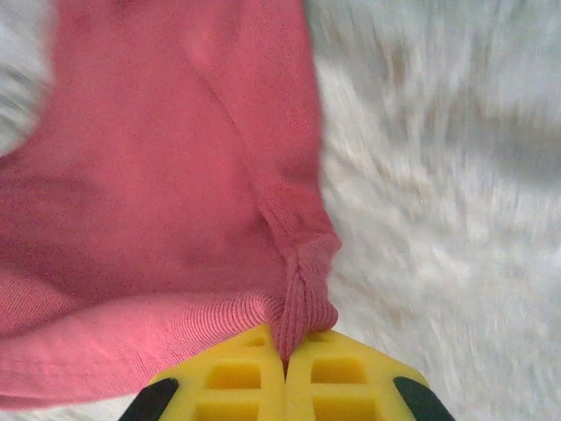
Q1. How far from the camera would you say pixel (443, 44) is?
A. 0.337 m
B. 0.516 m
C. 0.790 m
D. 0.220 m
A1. D

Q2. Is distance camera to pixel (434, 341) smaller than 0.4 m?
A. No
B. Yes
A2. B

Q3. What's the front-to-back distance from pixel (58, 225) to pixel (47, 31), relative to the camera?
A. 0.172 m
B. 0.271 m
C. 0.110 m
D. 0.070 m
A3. D

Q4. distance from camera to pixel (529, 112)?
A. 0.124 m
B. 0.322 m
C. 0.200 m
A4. C

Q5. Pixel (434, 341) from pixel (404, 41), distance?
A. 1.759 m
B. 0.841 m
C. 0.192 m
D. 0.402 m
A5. C

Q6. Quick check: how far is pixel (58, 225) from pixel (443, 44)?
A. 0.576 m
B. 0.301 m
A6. B

